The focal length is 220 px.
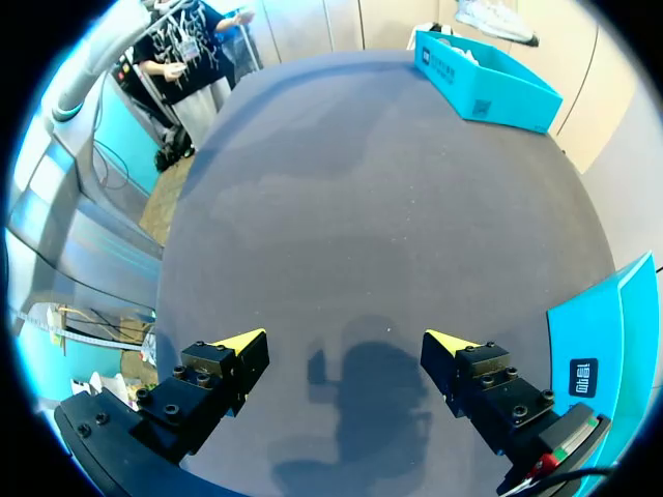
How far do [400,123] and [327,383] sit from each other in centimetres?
44.8

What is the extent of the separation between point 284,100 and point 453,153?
0.434 metres

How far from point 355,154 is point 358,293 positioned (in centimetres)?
22.9

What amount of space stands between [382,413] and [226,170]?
486mm

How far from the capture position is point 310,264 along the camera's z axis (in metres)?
0.276

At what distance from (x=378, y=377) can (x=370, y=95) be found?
0.552 metres

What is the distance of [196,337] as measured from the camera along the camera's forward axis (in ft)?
0.831

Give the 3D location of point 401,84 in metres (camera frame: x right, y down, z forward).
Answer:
(0.145, -0.447, 0.431)

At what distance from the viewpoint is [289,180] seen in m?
0.333

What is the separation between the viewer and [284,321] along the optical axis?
0.253 metres

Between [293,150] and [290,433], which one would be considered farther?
[293,150]

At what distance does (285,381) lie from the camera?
0.738ft

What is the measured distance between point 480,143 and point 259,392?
55.5 centimetres

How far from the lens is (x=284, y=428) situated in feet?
0.659

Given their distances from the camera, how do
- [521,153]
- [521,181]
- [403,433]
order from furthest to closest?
[521,153], [521,181], [403,433]

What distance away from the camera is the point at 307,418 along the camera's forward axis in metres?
0.205

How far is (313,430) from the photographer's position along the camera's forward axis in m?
0.199

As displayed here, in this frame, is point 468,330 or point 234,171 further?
point 234,171

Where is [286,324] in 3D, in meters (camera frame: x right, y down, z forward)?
(-0.074, 0.086, 0.251)

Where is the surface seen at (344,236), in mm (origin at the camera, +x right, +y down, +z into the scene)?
(-2, -23, 285)

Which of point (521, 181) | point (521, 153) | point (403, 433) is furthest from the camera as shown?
point (521, 153)

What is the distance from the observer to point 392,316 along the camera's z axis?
242mm
